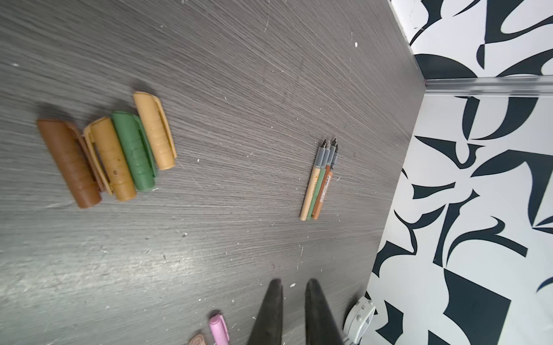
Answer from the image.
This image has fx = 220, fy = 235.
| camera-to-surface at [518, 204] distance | 477mm |
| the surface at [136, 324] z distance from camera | 217mm |
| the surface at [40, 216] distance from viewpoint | 158mm |
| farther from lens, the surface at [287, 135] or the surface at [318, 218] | the surface at [318, 218] |
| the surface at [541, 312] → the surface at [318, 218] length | 549mm |
